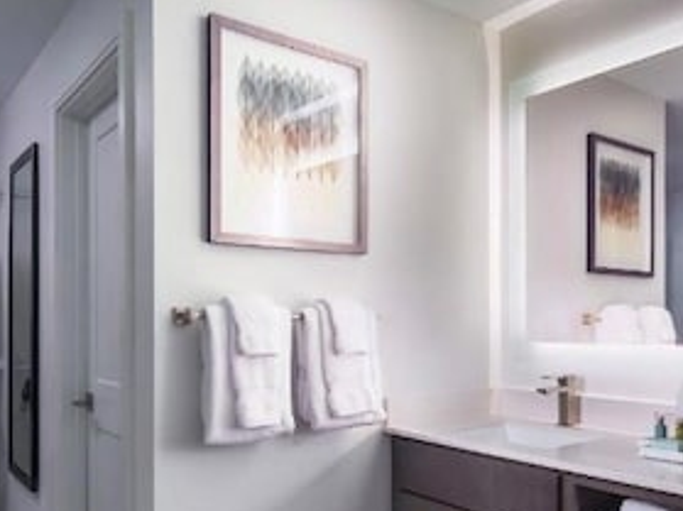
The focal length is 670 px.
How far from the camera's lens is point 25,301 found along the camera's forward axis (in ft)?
10.5

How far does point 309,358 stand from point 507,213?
106 centimetres

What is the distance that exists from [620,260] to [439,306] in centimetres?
65

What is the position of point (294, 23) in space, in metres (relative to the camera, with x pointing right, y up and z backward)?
(-0.13, 0.71, -2.19)

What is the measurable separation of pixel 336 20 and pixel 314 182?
55cm

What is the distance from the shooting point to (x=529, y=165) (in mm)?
2546

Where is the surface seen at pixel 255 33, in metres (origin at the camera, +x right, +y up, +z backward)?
(-0.24, 0.64, -2.08)

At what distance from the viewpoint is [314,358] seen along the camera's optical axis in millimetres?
2006

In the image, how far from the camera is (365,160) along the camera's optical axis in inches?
89.2

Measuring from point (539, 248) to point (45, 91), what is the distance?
2.11 meters

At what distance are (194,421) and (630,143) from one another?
1661mm

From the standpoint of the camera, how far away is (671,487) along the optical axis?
1.42 metres

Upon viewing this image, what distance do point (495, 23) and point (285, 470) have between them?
1876 millimetres

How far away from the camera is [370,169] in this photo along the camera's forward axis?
231cm

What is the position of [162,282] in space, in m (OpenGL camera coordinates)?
(-0.48, -0.08, -1.87)

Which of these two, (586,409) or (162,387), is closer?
(162,387)

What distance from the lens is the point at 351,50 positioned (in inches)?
91.0

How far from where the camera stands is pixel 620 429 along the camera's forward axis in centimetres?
212

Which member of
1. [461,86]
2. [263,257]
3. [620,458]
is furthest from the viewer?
[461,86]

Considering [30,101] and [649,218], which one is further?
[30,101]

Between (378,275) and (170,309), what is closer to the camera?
(170,309)

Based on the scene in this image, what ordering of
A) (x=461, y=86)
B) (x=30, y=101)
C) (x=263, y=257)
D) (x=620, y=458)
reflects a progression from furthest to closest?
(x=30, y=101) → (x=461, y=86) → (x=263, y=257) → (x=620, y=458)

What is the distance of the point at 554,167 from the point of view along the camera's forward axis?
2.46 meters
